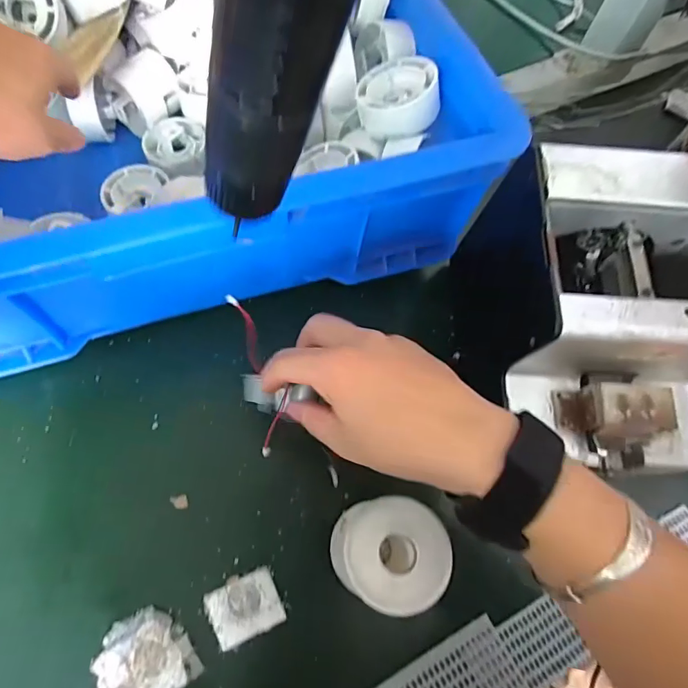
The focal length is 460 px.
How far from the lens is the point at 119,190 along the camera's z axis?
35.5 centimetres

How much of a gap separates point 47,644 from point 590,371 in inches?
15.53

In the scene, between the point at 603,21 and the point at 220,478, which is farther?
the point at 603,21

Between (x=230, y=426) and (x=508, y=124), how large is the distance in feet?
0.885

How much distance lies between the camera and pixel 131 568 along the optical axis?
0.304 metres

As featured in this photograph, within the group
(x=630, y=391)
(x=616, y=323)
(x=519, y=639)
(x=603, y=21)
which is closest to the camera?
(x=616, y=323)

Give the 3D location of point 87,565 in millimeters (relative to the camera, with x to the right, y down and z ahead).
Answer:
(-180, 155, 301)

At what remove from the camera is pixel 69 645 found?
0.921ft

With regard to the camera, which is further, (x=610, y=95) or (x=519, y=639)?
(x=610, y=95)

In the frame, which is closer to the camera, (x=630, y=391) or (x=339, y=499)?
(x=630, y=391)

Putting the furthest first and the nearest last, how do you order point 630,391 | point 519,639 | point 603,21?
point 603,21 → point 519,639 → point 630,391

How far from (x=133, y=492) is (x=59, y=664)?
11.3 centimetres

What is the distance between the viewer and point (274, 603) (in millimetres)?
305

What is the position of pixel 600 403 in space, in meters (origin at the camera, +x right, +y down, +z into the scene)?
(0.147, 0.035, 0.285)

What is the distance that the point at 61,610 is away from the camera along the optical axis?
288 mm

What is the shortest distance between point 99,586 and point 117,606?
18 mm

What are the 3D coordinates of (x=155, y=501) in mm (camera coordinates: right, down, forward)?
(-137, 114, 319)

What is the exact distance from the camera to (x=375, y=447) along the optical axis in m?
0.229

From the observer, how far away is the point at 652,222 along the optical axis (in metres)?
0.299

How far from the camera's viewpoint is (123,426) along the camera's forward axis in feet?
1.089

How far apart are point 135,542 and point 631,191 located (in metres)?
0.385

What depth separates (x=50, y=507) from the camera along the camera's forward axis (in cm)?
30.7

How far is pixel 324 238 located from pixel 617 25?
0.392m
